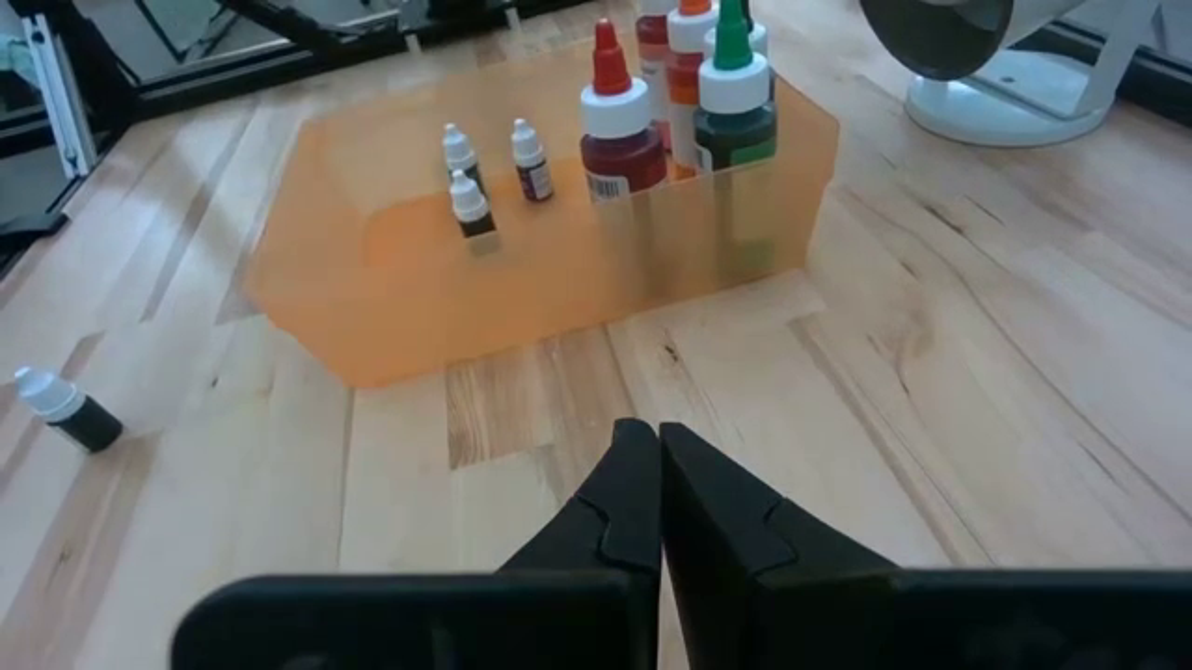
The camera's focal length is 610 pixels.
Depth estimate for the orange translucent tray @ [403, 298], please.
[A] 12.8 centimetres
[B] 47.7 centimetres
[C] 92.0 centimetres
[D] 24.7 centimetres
[D]
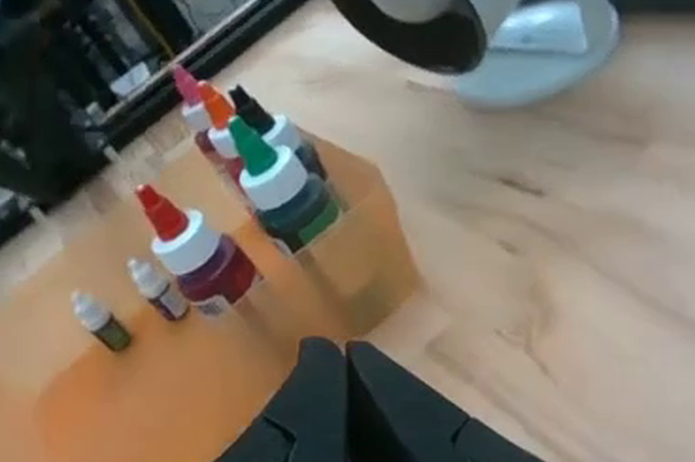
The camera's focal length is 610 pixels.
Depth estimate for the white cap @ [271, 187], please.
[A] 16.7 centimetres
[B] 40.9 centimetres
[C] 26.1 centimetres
[C]
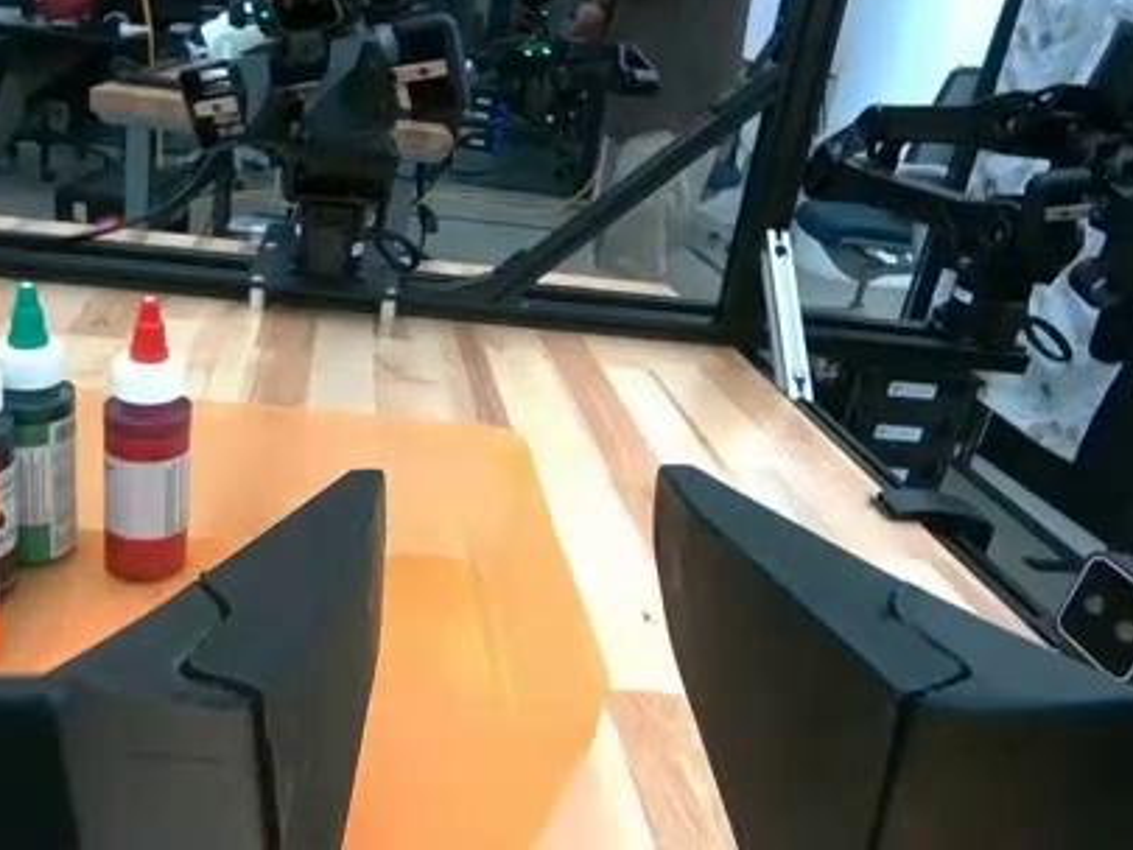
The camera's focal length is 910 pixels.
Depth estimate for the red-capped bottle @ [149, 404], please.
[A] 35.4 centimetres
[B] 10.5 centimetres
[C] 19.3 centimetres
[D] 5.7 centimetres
[A]
